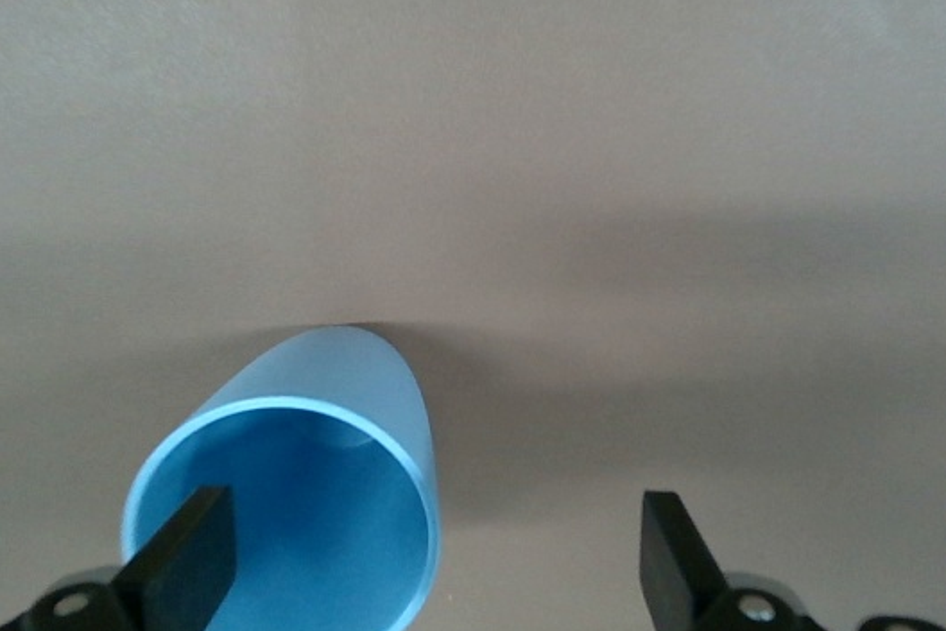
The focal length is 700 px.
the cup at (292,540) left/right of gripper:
left
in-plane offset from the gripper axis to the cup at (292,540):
left: 0.053 m; down: 0.041 m
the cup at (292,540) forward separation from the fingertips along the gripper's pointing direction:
0.058 m
